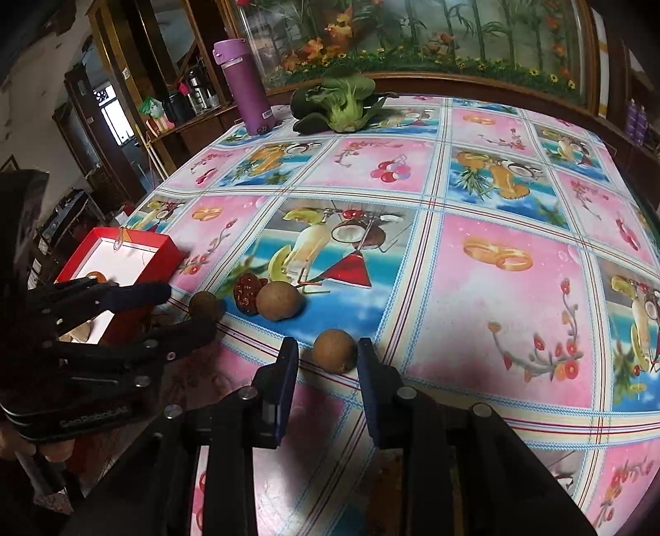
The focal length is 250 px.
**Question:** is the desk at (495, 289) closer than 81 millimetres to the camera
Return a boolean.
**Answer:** false

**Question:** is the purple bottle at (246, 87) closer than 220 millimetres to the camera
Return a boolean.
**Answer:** false

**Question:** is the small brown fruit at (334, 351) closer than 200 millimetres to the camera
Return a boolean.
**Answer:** true

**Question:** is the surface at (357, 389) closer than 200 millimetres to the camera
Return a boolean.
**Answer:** true

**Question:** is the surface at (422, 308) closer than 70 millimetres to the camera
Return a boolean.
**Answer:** false

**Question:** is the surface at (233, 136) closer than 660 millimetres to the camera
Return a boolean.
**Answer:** true

